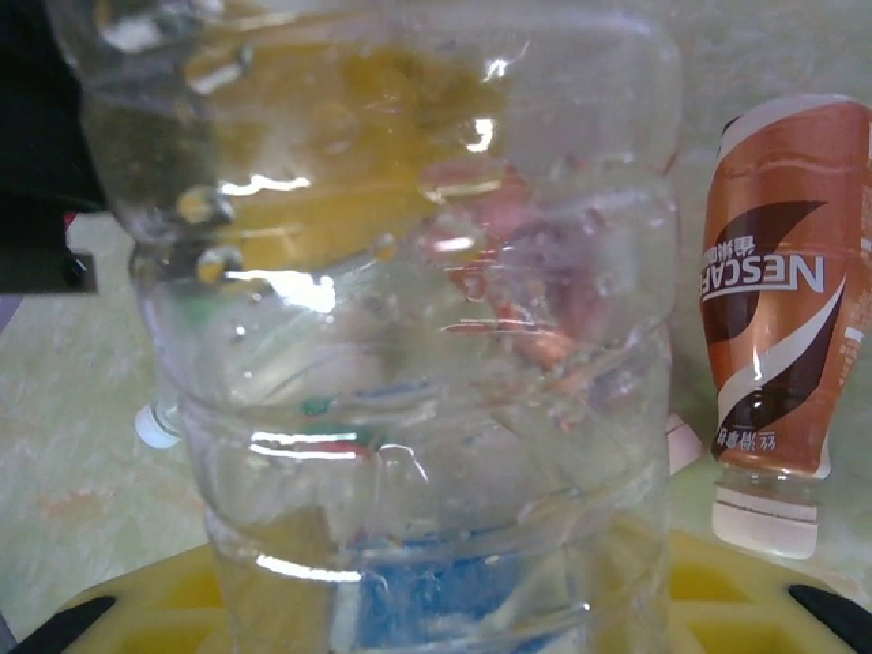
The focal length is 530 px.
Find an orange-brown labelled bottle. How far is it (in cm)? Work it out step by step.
Location: (777, 314)
Edges: (786, 98), (786, 556)
Size in pixels = 556 − 98 = 458 px
True size ≈ 16.2 cm
Depth = focal length × true size ÷ size in pixels = 530 × 16.2 ÷ 458 = 18.7 cm
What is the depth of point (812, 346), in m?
0.177
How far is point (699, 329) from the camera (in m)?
0.240
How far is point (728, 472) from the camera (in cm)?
19.1
